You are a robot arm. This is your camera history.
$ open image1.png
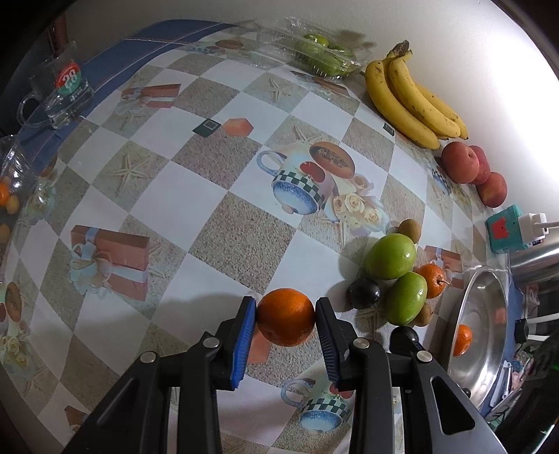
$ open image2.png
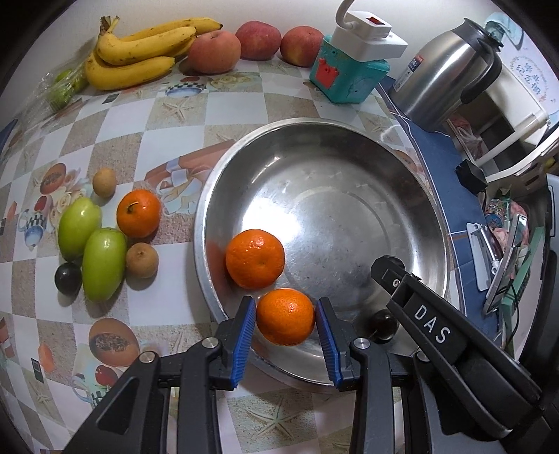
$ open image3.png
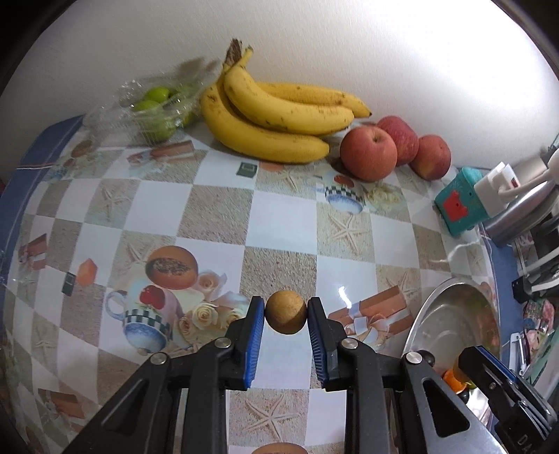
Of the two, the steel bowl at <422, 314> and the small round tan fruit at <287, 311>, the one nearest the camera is the small round tan fruit.
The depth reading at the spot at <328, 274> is 0.197 m.
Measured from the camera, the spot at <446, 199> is 0.252 m away.
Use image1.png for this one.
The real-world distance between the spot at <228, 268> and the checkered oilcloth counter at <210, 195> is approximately 0.063 m.
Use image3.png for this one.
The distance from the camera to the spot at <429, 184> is 0.297 m.
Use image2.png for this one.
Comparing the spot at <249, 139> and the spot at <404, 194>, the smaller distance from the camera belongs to the spot at <249, 139>.
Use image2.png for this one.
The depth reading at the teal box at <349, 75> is 0.194 m.
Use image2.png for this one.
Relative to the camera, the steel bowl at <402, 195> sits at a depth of 0.206 m.
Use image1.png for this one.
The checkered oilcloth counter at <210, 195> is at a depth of 0.169 m.
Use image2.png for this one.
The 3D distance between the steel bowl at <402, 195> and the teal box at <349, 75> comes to 0.164 m.
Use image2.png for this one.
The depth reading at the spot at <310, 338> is 0.157 m.
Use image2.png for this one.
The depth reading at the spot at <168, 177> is 0.162 m.
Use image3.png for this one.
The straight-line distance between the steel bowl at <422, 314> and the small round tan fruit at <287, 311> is 0.142 m.
